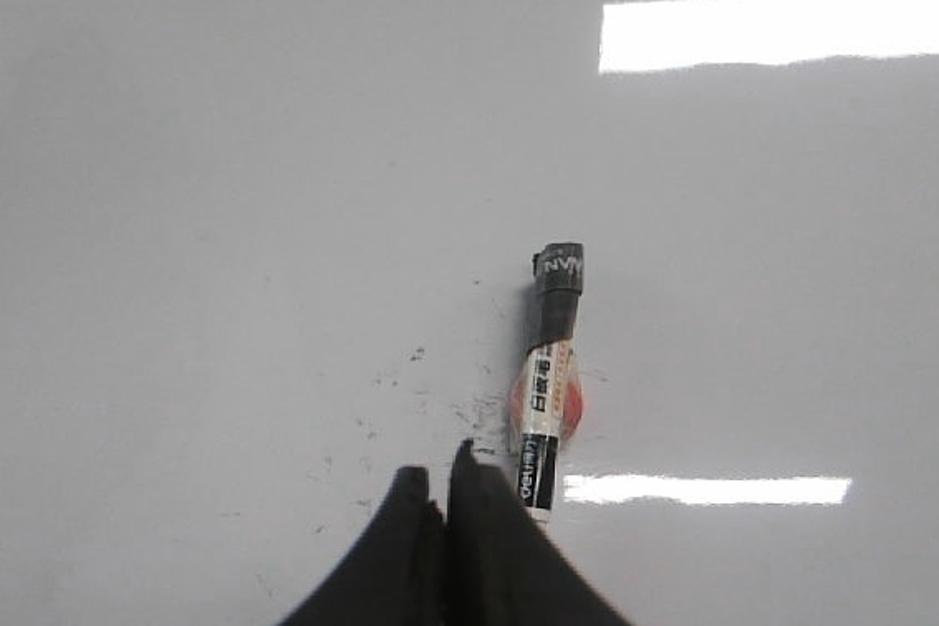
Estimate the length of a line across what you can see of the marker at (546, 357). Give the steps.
True span ≈ 10.9 cm
Opposite edges: (546, 247), (546, 520)
Apparent span = 520 − 247 = 273 px
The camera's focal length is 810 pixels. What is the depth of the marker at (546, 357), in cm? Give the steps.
Depth = focal length × true span ÷ apparent span = 810 × 10.9 ÷ 273 = 32.3 cm
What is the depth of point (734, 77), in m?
0.370
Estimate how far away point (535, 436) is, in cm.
31.1
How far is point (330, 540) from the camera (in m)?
0.333
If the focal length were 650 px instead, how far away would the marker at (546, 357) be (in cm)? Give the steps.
Depth = focal length × true span ÷ apparent span = 650 × 10.9 ÷ 273 = 26.0 cm
